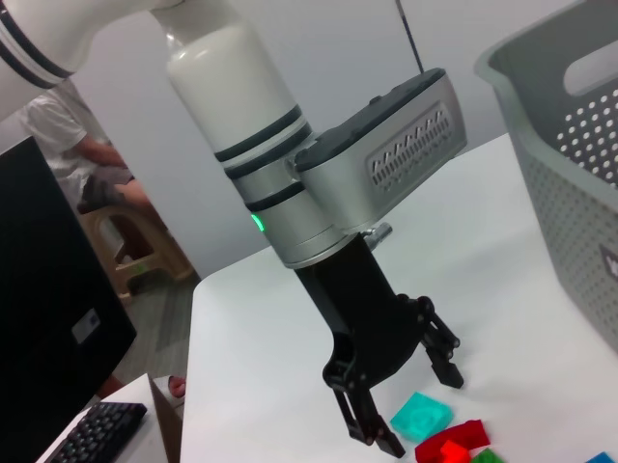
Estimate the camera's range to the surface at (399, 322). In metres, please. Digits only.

0.374

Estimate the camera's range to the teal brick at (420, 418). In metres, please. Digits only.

0.405

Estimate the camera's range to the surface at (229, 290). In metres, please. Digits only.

0.699

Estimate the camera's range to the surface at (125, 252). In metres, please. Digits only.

2.711

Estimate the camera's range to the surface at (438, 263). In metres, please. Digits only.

0.560

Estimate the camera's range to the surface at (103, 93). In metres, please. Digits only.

0.684

